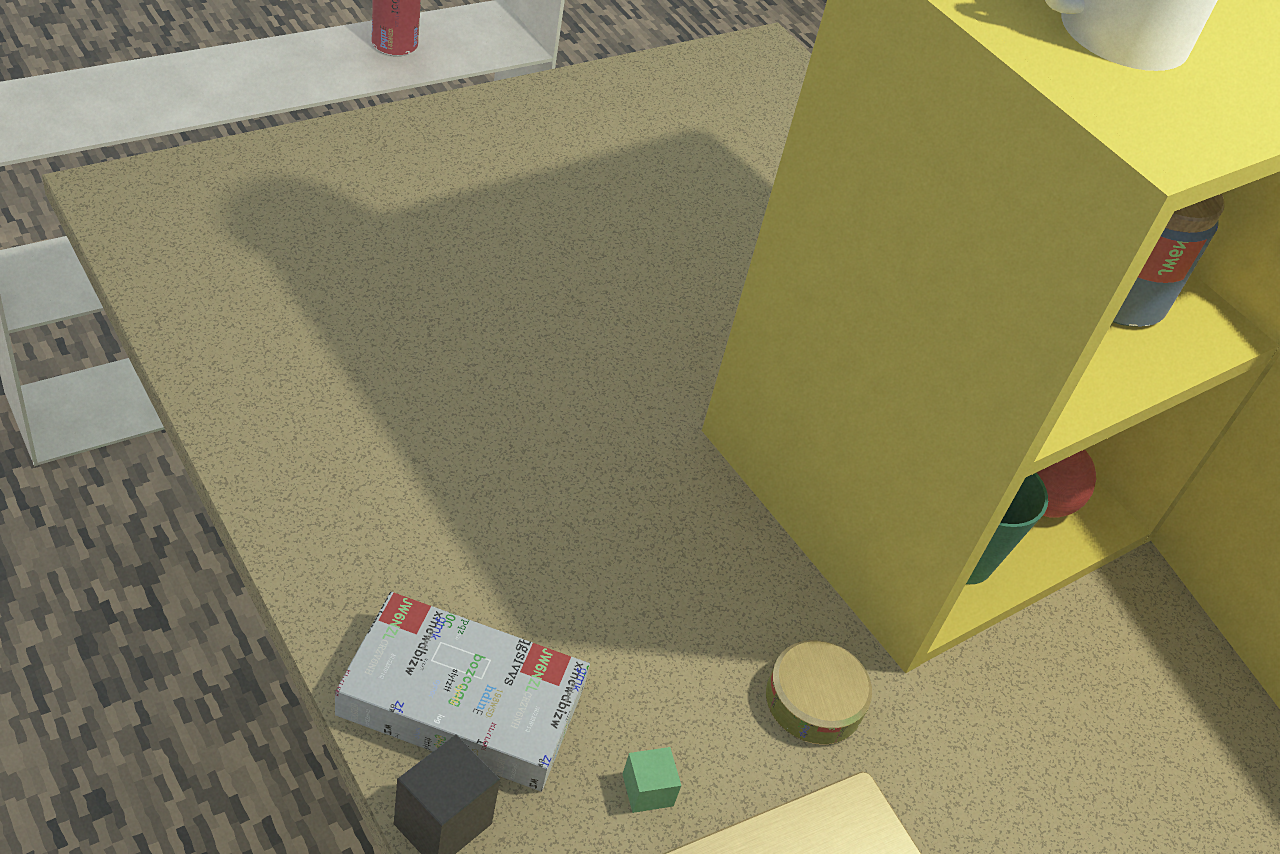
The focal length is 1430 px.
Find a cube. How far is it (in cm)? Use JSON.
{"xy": [651, 779], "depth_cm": 110.4}
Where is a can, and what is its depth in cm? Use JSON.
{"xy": [818, 692], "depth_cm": 118.2}
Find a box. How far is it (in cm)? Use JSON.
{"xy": [462, 688], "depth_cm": 112.6}
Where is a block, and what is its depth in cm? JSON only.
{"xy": [446, 799], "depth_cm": 102.3}
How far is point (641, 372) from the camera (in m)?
1.449
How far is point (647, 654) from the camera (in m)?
1.221
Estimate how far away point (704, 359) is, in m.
1.477
